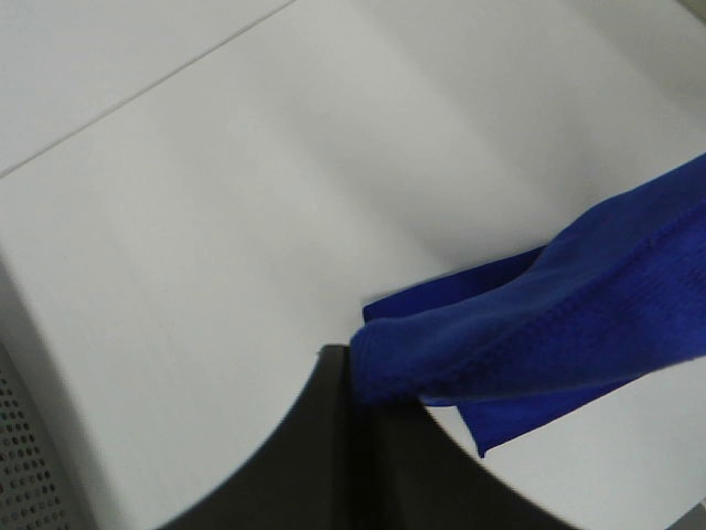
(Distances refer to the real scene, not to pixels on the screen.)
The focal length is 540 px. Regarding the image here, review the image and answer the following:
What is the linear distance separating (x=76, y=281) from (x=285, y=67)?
0.279 m

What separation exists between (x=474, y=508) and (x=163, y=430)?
44.7 cm

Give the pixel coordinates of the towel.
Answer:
(530, 319)

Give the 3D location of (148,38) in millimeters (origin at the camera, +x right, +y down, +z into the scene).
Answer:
(-206, -206, 557)

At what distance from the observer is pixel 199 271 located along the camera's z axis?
490 millimetres

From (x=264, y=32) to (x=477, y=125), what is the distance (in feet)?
0.764

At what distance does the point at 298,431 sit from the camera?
82 mm

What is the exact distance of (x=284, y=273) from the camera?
48.5cm

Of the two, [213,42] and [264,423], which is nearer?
[264,423]

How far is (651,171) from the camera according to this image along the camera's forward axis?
1.614 feet

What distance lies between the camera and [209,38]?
0.553 metres

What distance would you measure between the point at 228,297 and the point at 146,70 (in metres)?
0.249

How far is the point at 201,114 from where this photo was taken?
531mm

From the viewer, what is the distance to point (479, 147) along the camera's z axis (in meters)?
0.507

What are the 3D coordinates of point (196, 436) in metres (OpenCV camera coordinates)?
(-0.127, 0.161, 0.452)

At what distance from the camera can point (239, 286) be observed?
1.587ft
